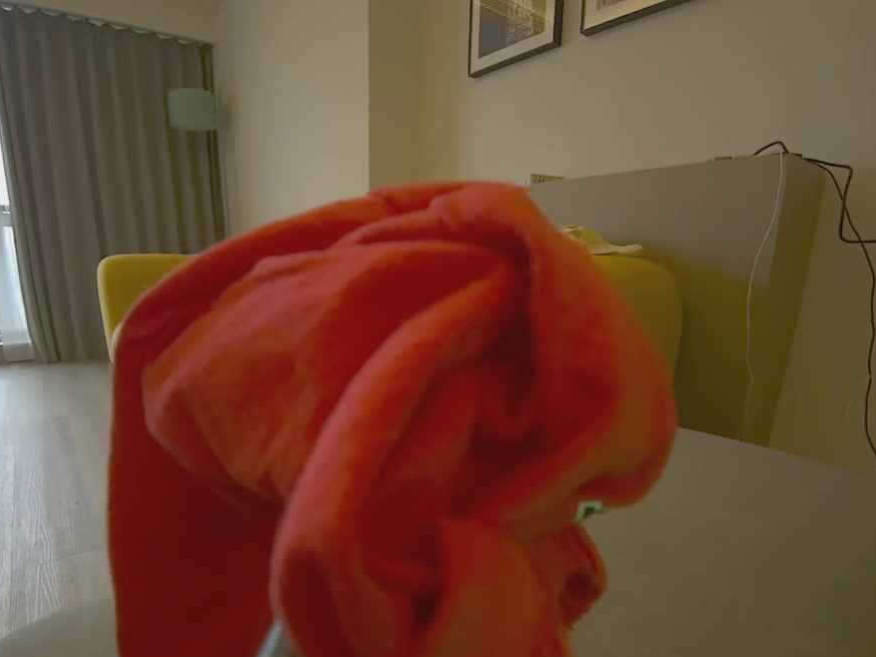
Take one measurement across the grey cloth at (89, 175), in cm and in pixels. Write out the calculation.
Actual size ≈ 117.6 cm
Opposite edges: (10, 186), (217, 158)
Size in the image = √((217 - 10)² + (186 - 158)²) = 209 px
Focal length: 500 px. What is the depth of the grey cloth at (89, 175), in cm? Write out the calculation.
Depth = focal length · actual size / size in the image = 500 · 117.6 / 209 = 281.3 cm
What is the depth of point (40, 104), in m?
2.651
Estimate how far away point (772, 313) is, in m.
1.000
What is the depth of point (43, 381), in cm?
239.8
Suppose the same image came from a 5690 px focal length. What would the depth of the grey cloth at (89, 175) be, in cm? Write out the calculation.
Depth = focal length · actual size / size in the image = 5690 · 117.6 / 209 = 3201.6 cm
